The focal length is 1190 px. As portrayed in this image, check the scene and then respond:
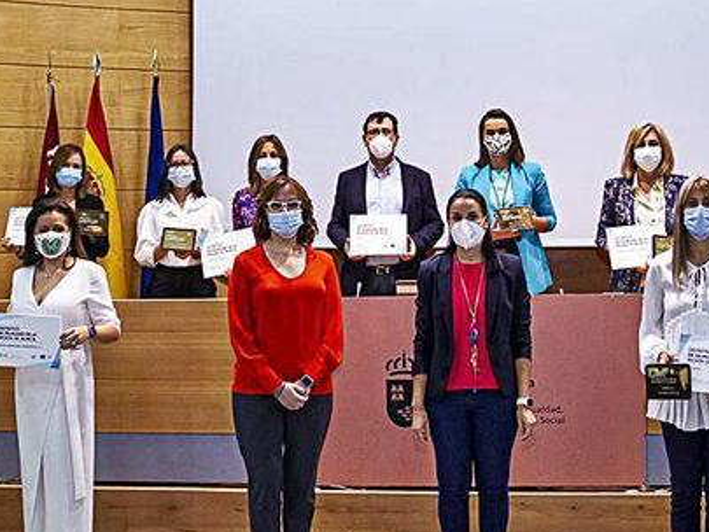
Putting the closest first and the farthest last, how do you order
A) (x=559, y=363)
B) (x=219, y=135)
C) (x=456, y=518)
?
(x=456, y=518)
(x=559, y=363)
(x=219, y=135)

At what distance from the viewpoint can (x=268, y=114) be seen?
6733 millimetres

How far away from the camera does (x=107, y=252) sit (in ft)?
21.1

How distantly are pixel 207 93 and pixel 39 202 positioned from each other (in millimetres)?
2389

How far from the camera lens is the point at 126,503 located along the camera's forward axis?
16.9 feet

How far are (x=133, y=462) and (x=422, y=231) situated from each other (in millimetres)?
1615

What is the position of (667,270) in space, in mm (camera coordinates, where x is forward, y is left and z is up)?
(3910, -1047, -15)

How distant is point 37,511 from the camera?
14.5ft

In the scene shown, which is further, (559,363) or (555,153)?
(555,153)

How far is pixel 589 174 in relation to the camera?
21.0ft

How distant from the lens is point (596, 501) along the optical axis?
4.79 meters

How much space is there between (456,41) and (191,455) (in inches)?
110

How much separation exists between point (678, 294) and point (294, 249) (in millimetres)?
1347

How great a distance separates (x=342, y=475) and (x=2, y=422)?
1501 mm

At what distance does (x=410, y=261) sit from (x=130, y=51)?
2.47m

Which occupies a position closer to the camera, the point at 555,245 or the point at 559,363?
the point at 559,363

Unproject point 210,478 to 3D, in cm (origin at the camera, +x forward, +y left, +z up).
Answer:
(517, 61, -91)

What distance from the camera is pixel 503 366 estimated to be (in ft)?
13.2

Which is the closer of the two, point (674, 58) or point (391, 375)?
point (391, 375)

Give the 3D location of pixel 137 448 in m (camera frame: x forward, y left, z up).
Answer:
(5.24, 0.93, -0.79)

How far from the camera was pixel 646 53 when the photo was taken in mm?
6343

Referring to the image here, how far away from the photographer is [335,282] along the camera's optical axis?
14.0 ft

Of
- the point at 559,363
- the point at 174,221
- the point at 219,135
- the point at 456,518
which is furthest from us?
the point at 219,135
